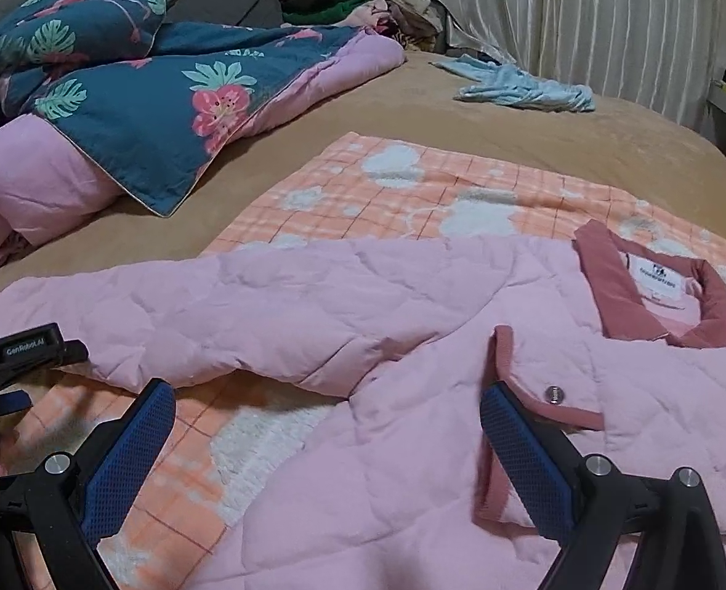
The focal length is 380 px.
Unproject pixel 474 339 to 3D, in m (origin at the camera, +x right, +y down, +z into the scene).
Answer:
(0.086, 0.034, 0.281)

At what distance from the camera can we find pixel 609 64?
1730mm

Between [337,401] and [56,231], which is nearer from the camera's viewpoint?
[337,401]

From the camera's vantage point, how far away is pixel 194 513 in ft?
0.64

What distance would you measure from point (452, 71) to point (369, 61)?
13.29 inches

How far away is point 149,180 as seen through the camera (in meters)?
0.47

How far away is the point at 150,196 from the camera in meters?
0.48

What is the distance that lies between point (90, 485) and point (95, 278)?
0.37 metres

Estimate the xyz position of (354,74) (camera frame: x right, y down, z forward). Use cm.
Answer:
(-1.1, -61.0, 92.1)

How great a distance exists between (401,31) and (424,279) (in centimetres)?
201.6

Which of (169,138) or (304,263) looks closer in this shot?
(304,263)

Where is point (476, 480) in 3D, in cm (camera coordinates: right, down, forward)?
(7.0, 11.1, 20.0)

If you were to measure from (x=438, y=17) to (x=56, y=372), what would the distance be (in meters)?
2.54

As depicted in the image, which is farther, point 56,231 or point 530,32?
point 530,32

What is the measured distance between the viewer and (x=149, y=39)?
53.2 cm

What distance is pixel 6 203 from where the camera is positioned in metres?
0.35

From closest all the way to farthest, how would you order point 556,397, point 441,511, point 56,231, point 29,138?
point 441,511, point 556,397, point 29,138, point 56,231

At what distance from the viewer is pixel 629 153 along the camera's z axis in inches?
26.68

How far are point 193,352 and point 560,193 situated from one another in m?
0.52

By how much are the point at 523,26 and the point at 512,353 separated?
2.54 m

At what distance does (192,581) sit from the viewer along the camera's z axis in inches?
5.89

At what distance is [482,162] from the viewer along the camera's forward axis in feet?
1.88

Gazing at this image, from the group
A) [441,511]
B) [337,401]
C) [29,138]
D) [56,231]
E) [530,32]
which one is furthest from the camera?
[530,32]
